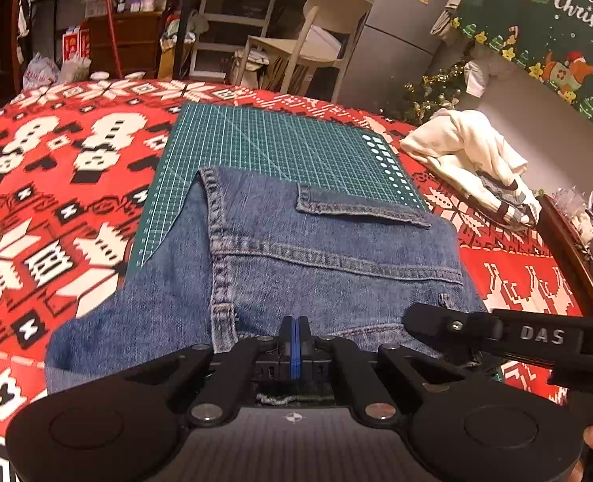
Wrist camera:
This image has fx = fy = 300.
[request] Depth to the jeans at pixel 295,258, please. [m] Leave out the unit.
[reply] 0.181
[request] Out of the red patterned cloth at pixel 58,179 and the green cutting mat at pixel 279,139, which is closer in?
[reply] red patterned cloth
[request] Which object has the greater depth, the surface at 53,316 or the surface at 170,383?
[reply] surface at 53,316
[request] Seen from the camera, which is farther off, the surface at 75,241 or the surface at 250,161?
[reply] surface at 250,161
[request] Out of the surface at 137,270 and the surface at 452,38, which is closer in?
[reply] surface at 137,270
[request] How far is the surface at 385,90 from me, looking through this camera (m)? Leave out the unit.
[reply] 1.609
[request] Say how far the red patterned cloth at pixel 58,179 is from the surface at 385,90. [m] Leave out the unit.
[reply] 1.831
[request] Distance, the jeans at pixel 295,258 to the green cutting mat at pixel 279,139 (m)? Leave out the unit.
[reply] 0.204
